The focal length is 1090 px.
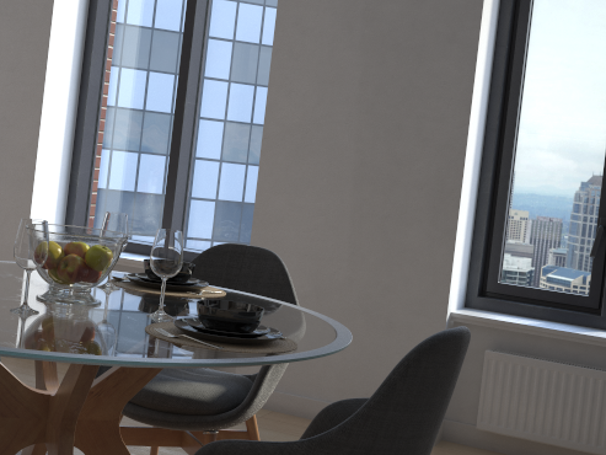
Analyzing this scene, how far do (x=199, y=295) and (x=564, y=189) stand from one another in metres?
2.58

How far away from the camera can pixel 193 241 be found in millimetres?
5961

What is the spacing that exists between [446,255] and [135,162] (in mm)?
1991

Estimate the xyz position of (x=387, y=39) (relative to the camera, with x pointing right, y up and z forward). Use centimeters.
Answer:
(39, 87, 507)

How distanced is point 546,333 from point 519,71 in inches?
49.7

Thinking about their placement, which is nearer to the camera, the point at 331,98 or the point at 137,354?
the point at 137,354

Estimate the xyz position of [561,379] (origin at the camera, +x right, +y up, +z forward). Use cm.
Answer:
(111, -65, 486)

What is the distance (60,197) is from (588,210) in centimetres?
282

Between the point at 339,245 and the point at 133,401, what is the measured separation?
201 cm

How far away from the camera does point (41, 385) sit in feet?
9.65

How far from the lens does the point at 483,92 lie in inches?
202

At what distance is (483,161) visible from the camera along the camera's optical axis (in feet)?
17.3

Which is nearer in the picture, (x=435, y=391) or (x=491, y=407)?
(x=435, y=391)

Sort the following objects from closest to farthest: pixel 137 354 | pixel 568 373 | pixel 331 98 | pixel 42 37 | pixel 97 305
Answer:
pixel 137 354 < pixel 97 305 < pixel 568 373 < pixel 331 98 < pixel 42 37

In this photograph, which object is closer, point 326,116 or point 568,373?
point 568,373

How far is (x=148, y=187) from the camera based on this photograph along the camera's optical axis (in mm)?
6059

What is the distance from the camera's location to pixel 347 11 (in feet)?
16.9

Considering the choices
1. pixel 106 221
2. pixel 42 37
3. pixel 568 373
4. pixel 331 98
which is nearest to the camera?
pixel 106 221

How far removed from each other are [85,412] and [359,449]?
97 centimetres

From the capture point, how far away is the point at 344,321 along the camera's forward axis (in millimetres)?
5166

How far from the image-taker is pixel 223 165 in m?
5.89

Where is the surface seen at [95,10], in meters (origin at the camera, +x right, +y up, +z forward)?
(-1.17, 1.22, 6.03)

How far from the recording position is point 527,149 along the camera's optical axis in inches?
209
